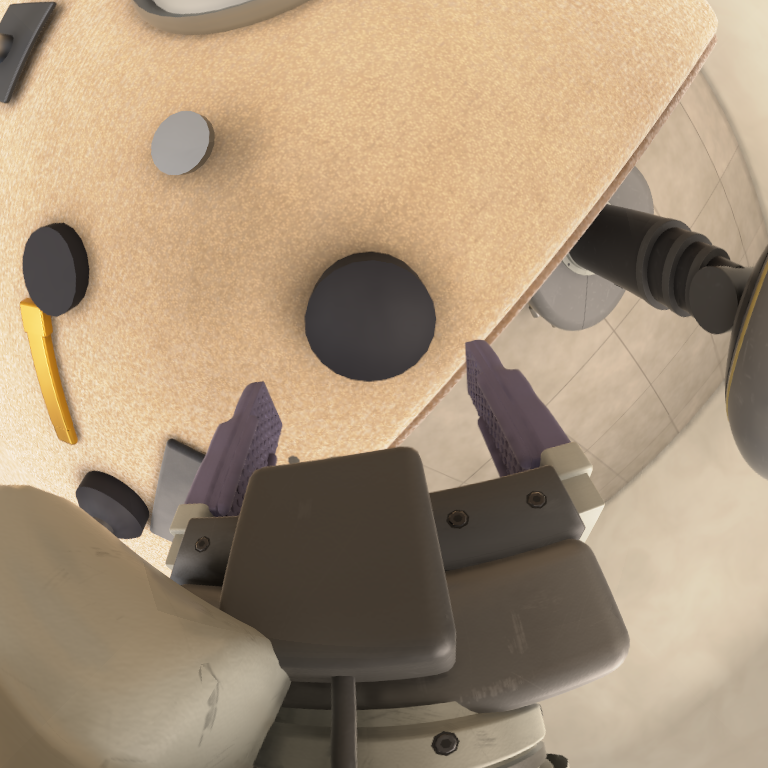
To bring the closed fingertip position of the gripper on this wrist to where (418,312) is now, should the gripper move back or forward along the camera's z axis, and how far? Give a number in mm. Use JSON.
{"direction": "forward", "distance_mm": 40}

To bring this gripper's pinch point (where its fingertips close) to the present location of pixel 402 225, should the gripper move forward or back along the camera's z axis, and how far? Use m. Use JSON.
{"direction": "forward", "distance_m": 0.045}

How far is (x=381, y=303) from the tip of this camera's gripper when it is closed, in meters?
0.059

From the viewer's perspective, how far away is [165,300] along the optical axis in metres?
0.213

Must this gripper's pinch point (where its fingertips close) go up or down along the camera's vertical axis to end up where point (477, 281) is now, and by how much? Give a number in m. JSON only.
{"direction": "up", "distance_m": 0.074}

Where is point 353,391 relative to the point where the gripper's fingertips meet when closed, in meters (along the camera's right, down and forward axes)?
(-0.017, 0.005, 0.113)

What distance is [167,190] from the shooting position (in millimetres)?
170

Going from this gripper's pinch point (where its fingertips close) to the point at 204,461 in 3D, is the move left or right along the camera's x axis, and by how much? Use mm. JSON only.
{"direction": "left", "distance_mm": 58}

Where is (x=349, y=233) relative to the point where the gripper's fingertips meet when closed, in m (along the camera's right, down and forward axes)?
(-0.015, -0.099, 0.045)

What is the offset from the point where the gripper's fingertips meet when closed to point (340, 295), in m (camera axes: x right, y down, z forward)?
(-0.017, -0.052, 0.030)

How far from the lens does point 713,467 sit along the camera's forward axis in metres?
1.159

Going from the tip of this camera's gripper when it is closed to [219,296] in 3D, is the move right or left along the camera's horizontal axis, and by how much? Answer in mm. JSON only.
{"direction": "left", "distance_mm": 112}

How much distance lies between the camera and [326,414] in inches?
11.08

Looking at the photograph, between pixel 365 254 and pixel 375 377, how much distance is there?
0.268ft

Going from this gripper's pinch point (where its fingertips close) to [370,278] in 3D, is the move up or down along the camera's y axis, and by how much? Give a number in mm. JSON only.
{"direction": "up", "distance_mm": 61}

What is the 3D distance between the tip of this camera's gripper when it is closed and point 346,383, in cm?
11.0

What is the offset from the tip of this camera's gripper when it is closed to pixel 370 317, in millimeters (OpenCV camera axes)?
(0, -40, 37)

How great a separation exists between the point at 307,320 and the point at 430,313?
0.251ft

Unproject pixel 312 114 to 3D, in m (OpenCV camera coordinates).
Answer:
(-0.044, -0.167, 0.157)

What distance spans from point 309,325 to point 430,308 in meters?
0.076
